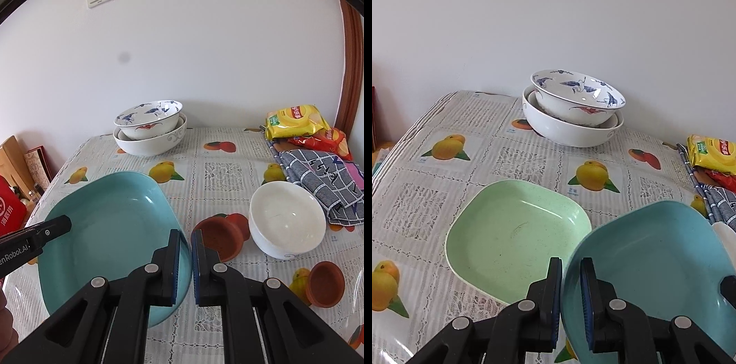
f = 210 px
### Estimate how far from the lens the blue square plate seen at x=656, y=267 is.
A. 20.0 centimetres
B. 12.8 centimetres
C. 31.0 centimetres
B

### What's the distance from my viewpoint to the big white bowl seen at x=570, y=125?
A. 15.8 centimetres
B. 127.3 centimetres
C. 31.7 centimetres
D. 63.5 centimetres
C

### Estimate how far from the lens the green square plate seen at x=518, y=232 is.
A. 24.2 centimetres
B. 58.6 centimetres
C. 15.6 centimetres
D. 37.7 centimetres
A

### State how much farther from the camera the blue-patterned bowl seen at x=576, y=94 is than the point at x=479, y=236.
A. 5.6 centimetres
B. 21.9 centimetres
C. 11.0 centimetres
D. 2.8 centimetres
B

### Can you see whether the point at x=488, y=137 or the point at x=643, y=288 is farther from the camera?
A. the point at x=643, y=288
B. the point at x=488, y=137
B

### I'd like to know the distance between the blue-patterned bowl seen at x=576, y=94 and the blue square plate seen at x=656, y=267.
A. 27.6 centimetres
B. 40.8 centimetres
C. 60.5 centimetres
D. 89.6 centimetres
B

### From where this photo was taken, how far away is the point at x=732, y=309?
A. 9.9 centimetres
B. 21.1 centimetres
C. 4.6 centimetres
A

